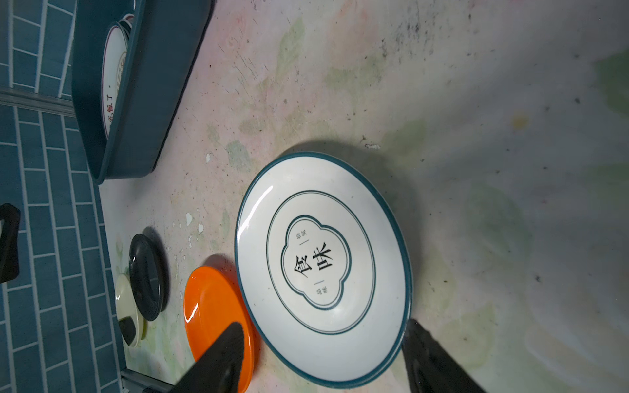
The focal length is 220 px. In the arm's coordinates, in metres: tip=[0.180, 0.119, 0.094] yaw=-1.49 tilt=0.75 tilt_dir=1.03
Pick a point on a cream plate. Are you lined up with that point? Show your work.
Cream plate: at (324, 268)
Where the gripper would land, going straight down: (383, 275)
Gap right in the image ~ -0.053 m
Gap up in the image ~ -0.006 m (measured parallel to the ground, though from here the point appears above the landing spot)
Image right, in the arm's axes = (cos(yaw), sin(yaw)) = (cos(-1.49), sin(-1.49)) = (0.081, -0.997)
Image up, in the arm's axes = (-sin(yaw), cos(yaw)) = (0.997, 0.081)
Move = gap right * image right + gap up * image up = -0.053 * (0.081, -0.997) + (-0.006) * (0.997, 0.081) = (-0.010, 0.052) m
Goal = tip + move = (0.180, 0.119) + (-0.010, 0.052) = (0.170, 0.171) m
Length of the move = sqrt((-0.010)**2 + 0.052**2) = 0.053 m
Lined up (within 0.02 m)? 0.053 >= 0.02, so no
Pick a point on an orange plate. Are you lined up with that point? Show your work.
Orange plate: at (213, 300)
Where the gripper would land, going straight down: (383, 275)
Gap right in the image ~ -0.232 m
Gap up in the image ~ -0.082 m
Image right, in the arm's axes = (cos(yaw), sin(yaw)) = (cos(-1.49), sin(-1.49)) = (0.081, -0.997)
Image up, in the arm's axes = (-sin(yaw), cos(yaw)) = (0.997, 0.081)
Move = gap right * image right + gap up * image up = -0.232 * (0.081, -0.997) + (-0.082) * (0.997, 0.081) = (-0.101, 0.225) m
Goal = tip + move = (0.180, 0.119) + (-0.101, 0.225) = (0.079, 0.344) m
Length of the move = sqrt((-0.101)**2 + 0.225**2) = 0.247 m
Lined up (within 0.02 m)? 0.247 >= 0.02, so no
